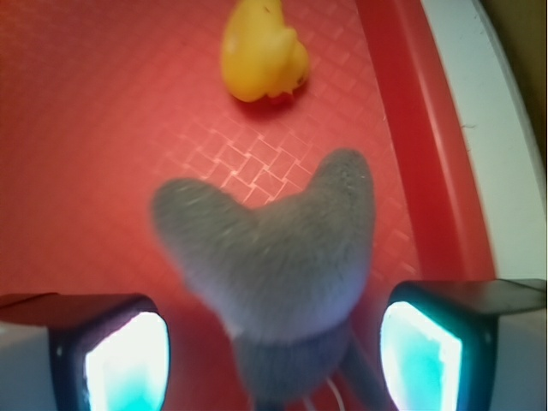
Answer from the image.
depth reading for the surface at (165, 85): 4.5 inches
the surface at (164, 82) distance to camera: 4.5 inches
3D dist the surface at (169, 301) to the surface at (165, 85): 3.4 inches
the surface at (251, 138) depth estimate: 4.4 inches
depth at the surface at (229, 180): 4.4 inches
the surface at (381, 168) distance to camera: 4.3 inches
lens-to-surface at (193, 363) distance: 4.1 inches
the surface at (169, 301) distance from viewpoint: 4.2 inches
